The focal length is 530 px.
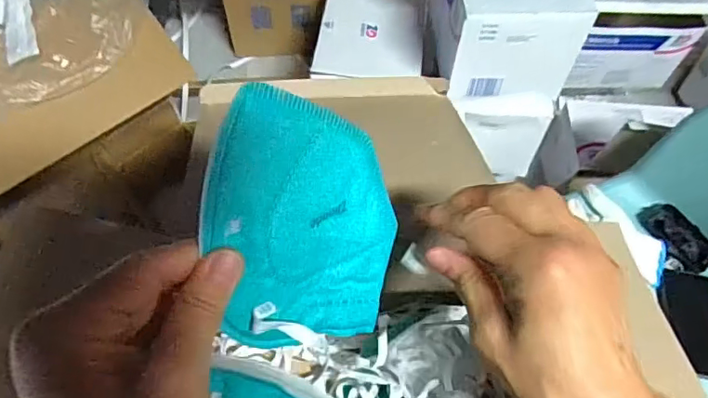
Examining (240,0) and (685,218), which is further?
(240,0)

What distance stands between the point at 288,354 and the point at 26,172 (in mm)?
445

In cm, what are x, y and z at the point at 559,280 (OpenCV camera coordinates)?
(9.3, 3.7, 23.9)

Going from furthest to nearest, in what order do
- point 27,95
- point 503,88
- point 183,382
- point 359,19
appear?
point 359,19, point 503,88, point 27,95, point 183,382

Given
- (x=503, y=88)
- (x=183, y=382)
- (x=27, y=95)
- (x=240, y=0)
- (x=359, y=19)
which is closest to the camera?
(x=183, y=382)

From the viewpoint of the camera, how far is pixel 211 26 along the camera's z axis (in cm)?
121.6

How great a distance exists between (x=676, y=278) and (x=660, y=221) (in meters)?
0.09

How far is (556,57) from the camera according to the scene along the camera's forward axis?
0.77 metres

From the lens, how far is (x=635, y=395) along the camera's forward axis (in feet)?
0.78

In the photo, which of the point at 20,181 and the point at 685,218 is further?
the point at 685,218

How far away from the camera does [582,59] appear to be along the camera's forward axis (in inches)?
42.77

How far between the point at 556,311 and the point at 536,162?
39.12 inches

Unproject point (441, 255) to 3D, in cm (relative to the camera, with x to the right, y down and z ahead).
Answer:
(4.9, 3.1, 29.5)

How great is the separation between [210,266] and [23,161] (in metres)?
0.58

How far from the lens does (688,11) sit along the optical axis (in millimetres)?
982

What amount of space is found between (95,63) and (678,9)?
100.4cm

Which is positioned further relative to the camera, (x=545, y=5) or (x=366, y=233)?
(x=545, y=5)

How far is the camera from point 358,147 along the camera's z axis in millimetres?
261

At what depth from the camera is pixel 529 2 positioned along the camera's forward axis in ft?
2.40

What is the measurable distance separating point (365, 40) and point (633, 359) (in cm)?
78.2

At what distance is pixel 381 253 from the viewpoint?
283 mm

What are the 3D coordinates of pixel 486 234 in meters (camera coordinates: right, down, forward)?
(0.066, 0.018, 0.265)

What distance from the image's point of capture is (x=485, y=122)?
87.8 centimetres
